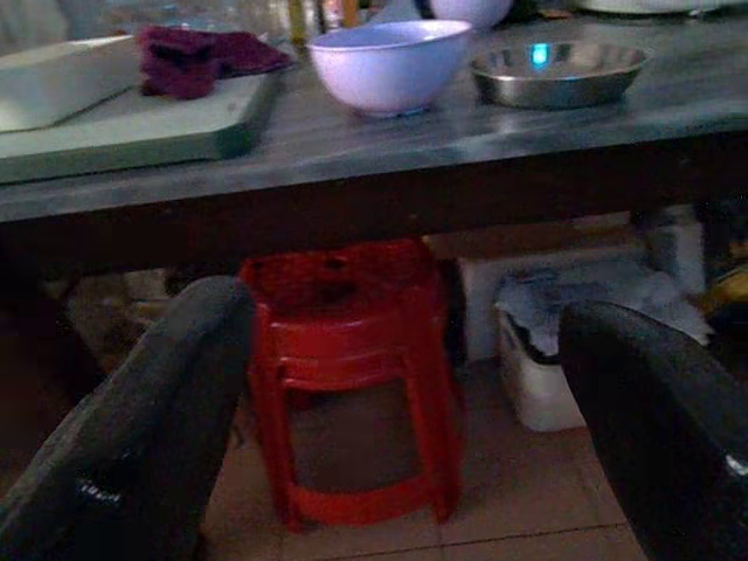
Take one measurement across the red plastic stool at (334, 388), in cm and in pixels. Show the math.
Real size: about 30.0 cm
Edge pixels: (255, 396), (451, 377)
Size in the image = sqrt((451 - 255)^2 + (396 - 377)^2) = 197 px
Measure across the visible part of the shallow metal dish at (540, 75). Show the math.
Real size: about 12.8 cm
Edge pixels: (473, 75), (636, 75)
Size in the image = 636 - 473 = 163 px
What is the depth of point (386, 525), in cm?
86.8
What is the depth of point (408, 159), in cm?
35.5
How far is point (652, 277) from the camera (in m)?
0.91
